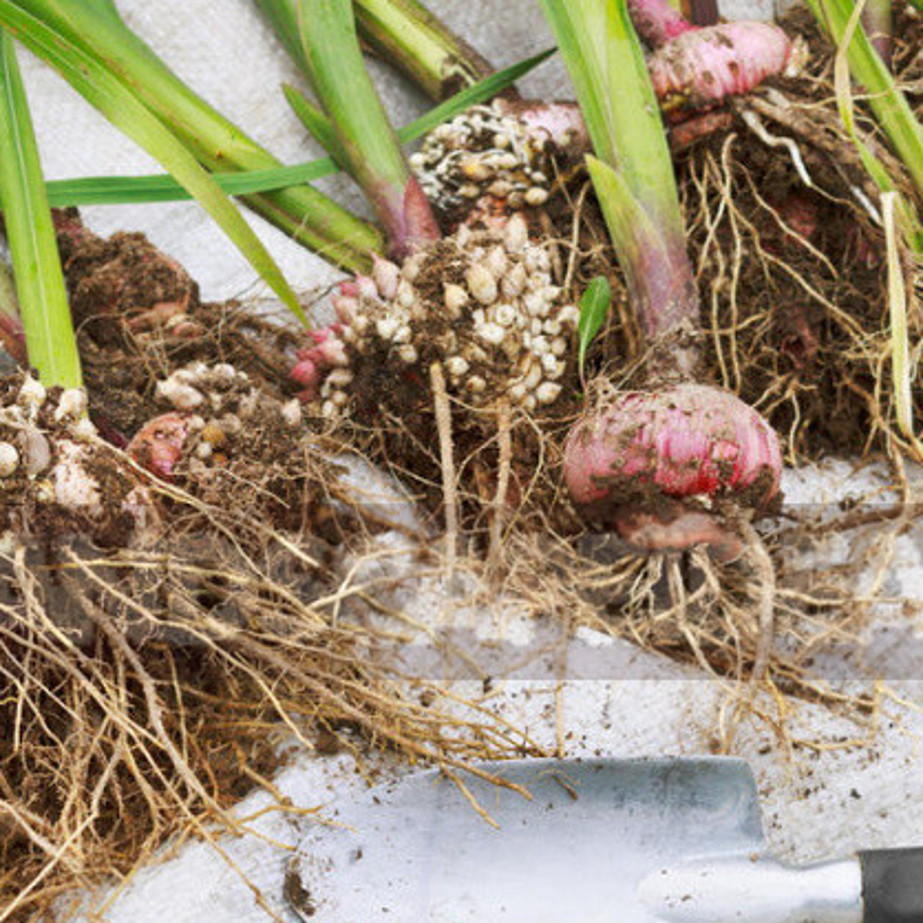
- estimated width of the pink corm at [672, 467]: 65 mm
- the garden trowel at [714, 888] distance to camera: 628 mm
